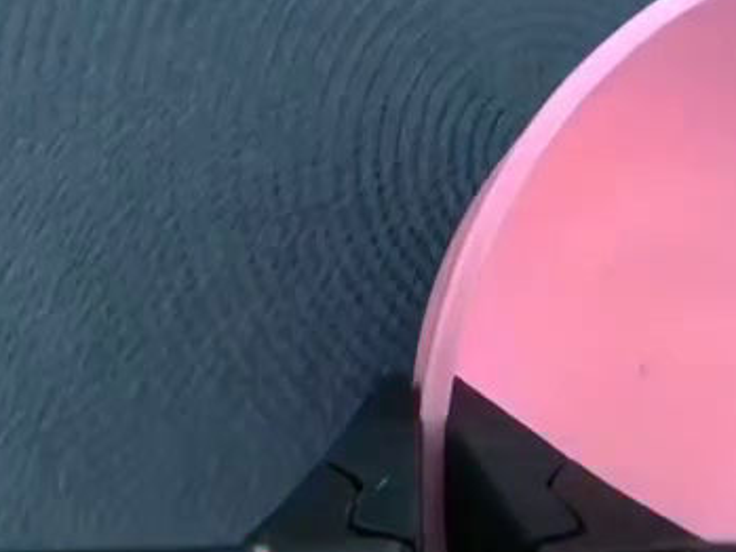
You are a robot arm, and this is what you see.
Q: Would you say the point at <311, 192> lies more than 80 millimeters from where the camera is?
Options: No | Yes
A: Yes
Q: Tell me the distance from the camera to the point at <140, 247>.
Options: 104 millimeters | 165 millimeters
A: 165 millimeters
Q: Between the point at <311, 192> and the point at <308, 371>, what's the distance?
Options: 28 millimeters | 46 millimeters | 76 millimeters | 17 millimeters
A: 46 millimeters
